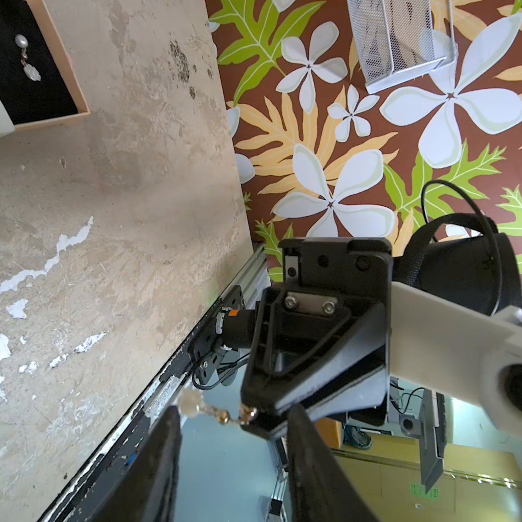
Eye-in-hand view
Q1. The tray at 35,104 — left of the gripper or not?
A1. Yep

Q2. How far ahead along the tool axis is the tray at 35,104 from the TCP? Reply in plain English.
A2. Projected onto the approach axis, the distance from the fingertips to the tray at 35,104 comes to 19.8 centimetres.

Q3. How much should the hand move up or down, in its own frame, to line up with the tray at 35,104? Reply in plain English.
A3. The up/down move of the end effector in its own frame that lines it up with the tray at 35,104 is 8.5 centimetres up.

